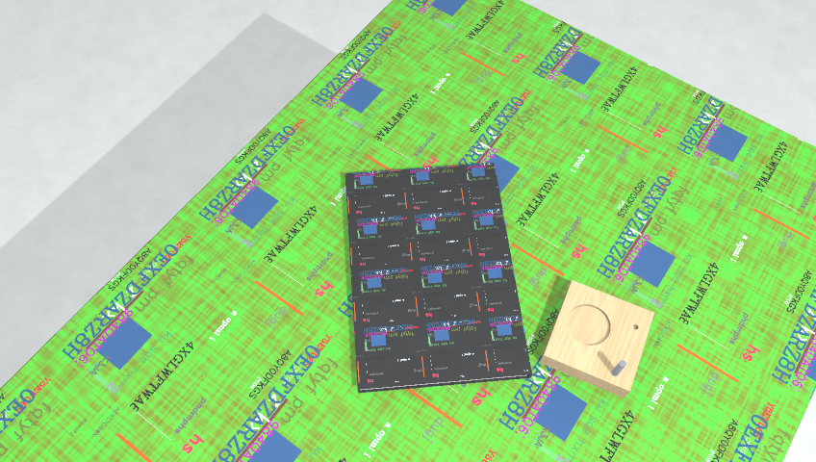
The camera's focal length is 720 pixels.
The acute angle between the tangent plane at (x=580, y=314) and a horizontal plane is 0 deg.
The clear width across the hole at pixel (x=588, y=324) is 3.6 cm.
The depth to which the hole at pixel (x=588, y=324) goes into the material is 0.3 cm.
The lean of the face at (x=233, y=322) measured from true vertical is 90 deg.
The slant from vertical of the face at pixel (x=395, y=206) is 90 deg.
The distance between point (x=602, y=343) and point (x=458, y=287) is 12.6 cm.
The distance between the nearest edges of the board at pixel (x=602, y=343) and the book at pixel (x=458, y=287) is 1.0 cm.
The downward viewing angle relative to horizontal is 61 deg.
